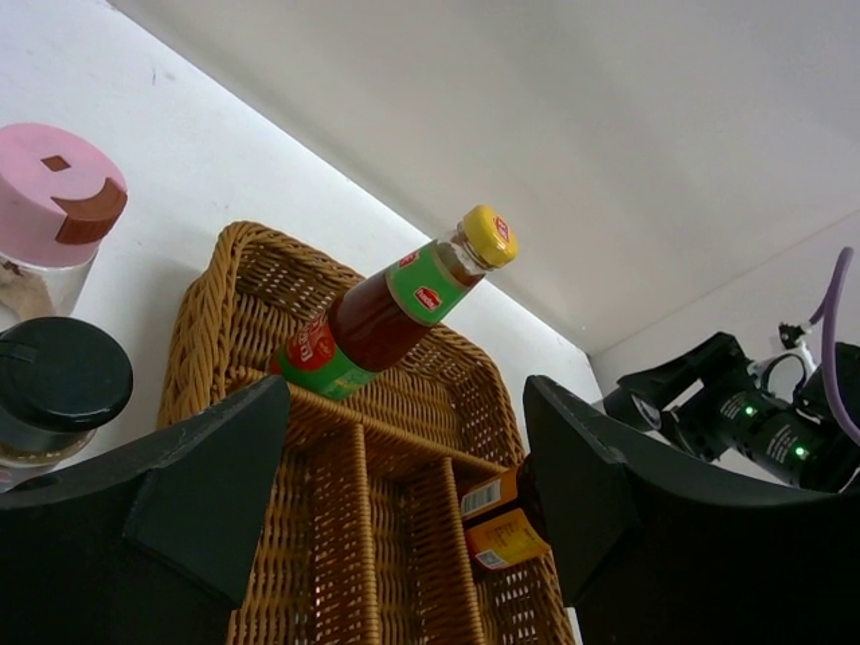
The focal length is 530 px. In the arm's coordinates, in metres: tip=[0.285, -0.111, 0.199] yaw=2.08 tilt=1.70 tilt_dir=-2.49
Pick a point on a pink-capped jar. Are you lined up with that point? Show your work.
Pink-capped jar: pixel (63, 198)
Where the gripper would land if it went straight down: (115, 584)
Error right in the picture ≈ -0.105 m
Error up in the picture ≈ 0.076 m
Picture right, in the arm's axes = (cos(yaw), sin(yaw)) = (cos(2.08), sin(2.08)) = (-0.487, 0.873)
Picture up, in the arm's axes = (-sin(yaw), cos(yaw)) = (-0.873, -0.487)
Move = error right · picture right + error up · picture up = -0.105 · (-0.487, 0.873) + 0.076 · (-0.873, -0.487) = (-0.015, -0.129) m
Target = tip + move = (0.285, -0.111) + (-0.015, -0.129) = (0.270, -0.240) m
Distance to move = √((-0.015)² + (-0.129)²) = 0.130 m
Lined up (within 0.02 m)? 0.130 ≥ 0.02, so no
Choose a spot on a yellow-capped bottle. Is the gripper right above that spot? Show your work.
Yellow-capped bottle: pixel (371, 325)
Where the gripper would land if it went straight down: (115, 584)
Error right in the picture ≈ 0.038 m
Error up in the picture ≈ 0.120 m
Picture right, in the arm's axes = (cos(yaw), sin(yaw)) = (cos(2.08), sin(2.08)) = (-0.487, 0.873)
Picture up, in the arm's axes = (-sin(yaw), cos(yaw)) = (-0.873, -0.487)
Move = error right · picture right + error up · picture up = 0.038 · (-0.487, 0.873) + 0.120 · (-0.873, -0.487) = (-0.123, -0.025) m
Target = tip + move = (0.285, -0.111) + (-0.123, -0.025) = (0.162, -0.136) m
Distance to move = √((-0.123)² + (-0.025)²) = 0.126 m
Lined up (within 0.02 m)? 0.126 ≥ 0.02, so no
